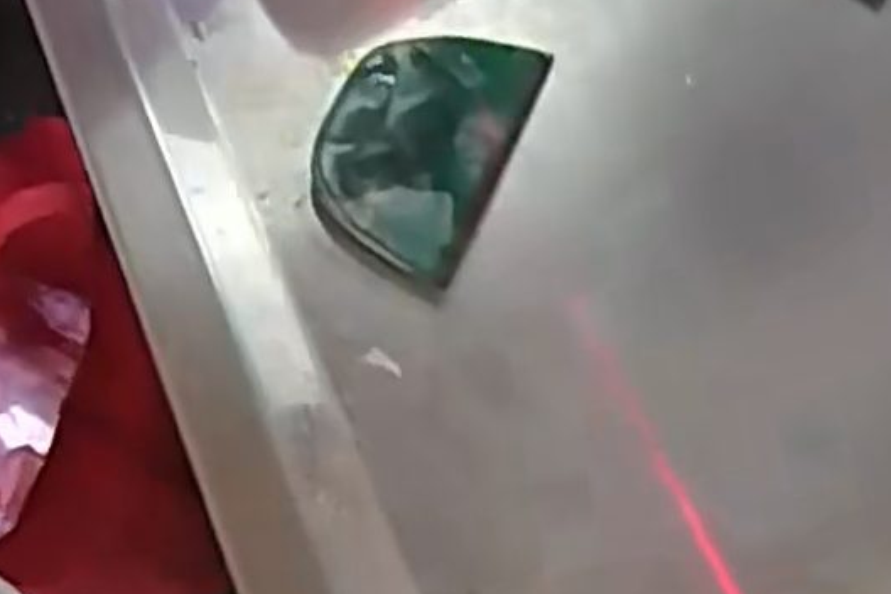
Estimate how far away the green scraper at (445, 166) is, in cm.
39.6
